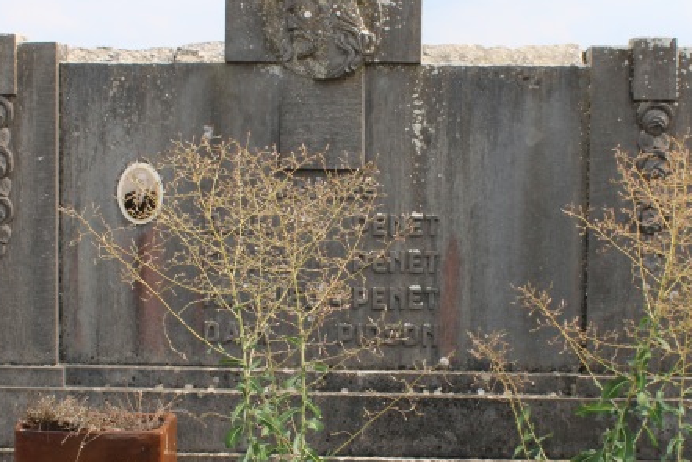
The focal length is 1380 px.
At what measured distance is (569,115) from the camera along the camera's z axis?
250 inches

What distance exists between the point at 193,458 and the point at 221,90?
1695 millimetres

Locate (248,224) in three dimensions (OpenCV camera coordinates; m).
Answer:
(-0.42, -0.03, 5.92)

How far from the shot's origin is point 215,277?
6335 mm

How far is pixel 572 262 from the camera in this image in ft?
20.9

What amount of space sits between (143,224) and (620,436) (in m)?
2.37

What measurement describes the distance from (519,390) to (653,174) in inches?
45.3

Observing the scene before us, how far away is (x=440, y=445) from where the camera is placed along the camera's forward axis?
20.6ft

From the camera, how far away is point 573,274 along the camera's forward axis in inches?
250

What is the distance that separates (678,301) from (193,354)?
2.22 m

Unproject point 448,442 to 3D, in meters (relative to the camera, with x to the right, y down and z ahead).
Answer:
(0.47, 0.96, 6.27)

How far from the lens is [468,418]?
6.27 meters

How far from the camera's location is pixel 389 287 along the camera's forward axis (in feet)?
21.0

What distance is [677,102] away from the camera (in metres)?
6.28

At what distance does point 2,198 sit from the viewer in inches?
253

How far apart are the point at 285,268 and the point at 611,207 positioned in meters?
1.72

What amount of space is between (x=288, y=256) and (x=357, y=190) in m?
1.07

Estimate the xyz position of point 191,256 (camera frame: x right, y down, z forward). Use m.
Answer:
(-0.67, 0.11, 5.99)
